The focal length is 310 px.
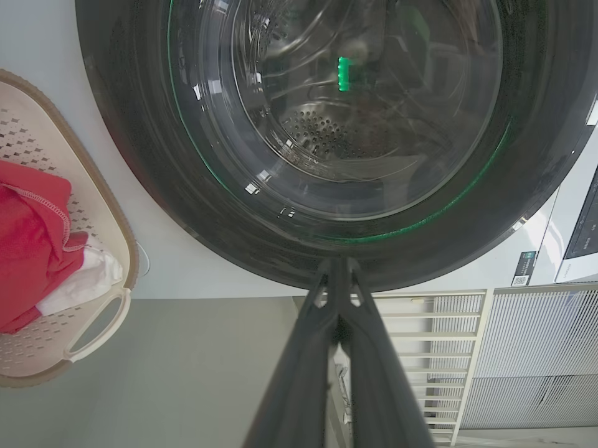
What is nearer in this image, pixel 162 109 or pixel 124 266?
pixel 162 109

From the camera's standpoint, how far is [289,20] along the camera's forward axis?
31.7 cm

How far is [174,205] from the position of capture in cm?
37.4

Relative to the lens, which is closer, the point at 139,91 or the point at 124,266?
the point at 139,91

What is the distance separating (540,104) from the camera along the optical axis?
0.254 metres

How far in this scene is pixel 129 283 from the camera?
45.4 cm

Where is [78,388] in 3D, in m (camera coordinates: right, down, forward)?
(-0.354, 0.266, 0.526)

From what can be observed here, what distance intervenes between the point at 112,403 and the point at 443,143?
70.2 centimetres

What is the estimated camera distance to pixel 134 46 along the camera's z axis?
288mm

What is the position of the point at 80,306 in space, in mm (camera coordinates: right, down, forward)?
(-278, 106, 420)

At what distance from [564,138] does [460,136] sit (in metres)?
0.096

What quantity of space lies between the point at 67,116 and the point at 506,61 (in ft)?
1.595

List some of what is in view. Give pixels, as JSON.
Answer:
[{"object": "perforated steel drum", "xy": [326, 131]}]

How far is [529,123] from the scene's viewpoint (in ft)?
0.873

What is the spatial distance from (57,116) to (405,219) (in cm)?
42.5

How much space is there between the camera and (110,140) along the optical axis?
393 millimetres

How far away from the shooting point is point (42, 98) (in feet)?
1.180
